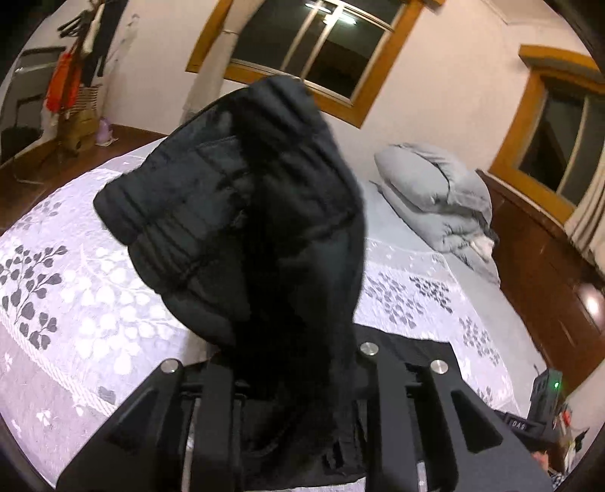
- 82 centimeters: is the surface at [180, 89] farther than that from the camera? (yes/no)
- yes
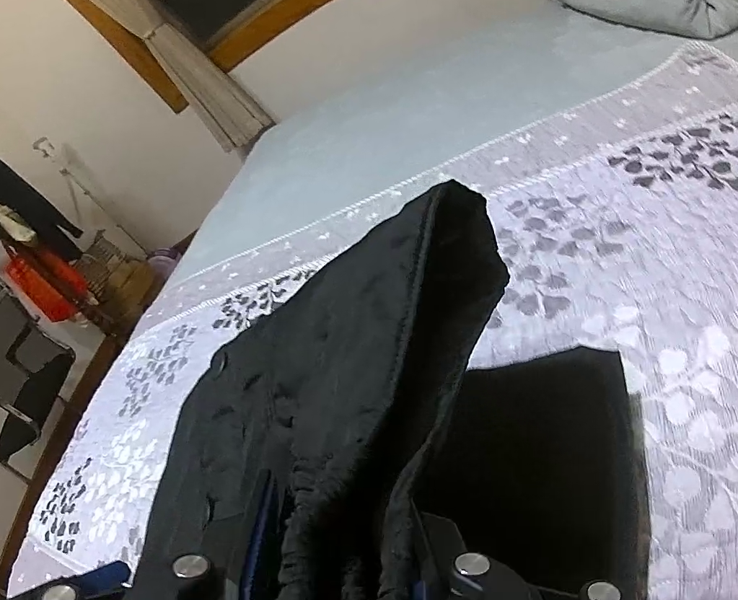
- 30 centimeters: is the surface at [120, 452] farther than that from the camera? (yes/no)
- yes
